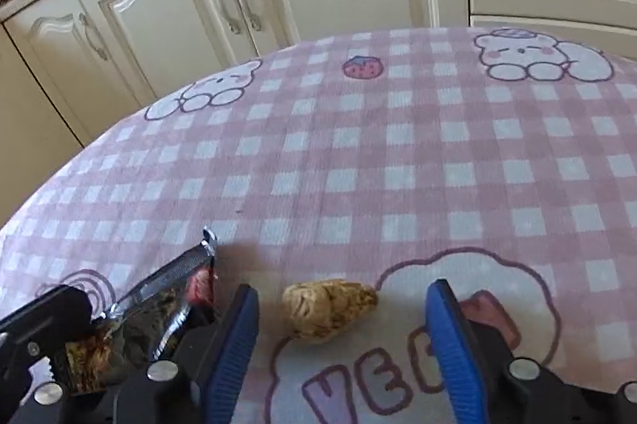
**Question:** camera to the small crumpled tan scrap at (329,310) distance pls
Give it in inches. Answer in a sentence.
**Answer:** Seen from the camera, the small crumpled tan scrap at (329,310) lies at a depth of 4.6 in.

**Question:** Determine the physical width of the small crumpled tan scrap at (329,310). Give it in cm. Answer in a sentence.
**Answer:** Side to side, the width of the small crumpled tan scrap at (329,310) is about 1.7 cm.

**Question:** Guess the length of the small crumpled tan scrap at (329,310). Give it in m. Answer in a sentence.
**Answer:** In real life, the small crumpled tan scrap at (329,310) is about 0.029 m long.

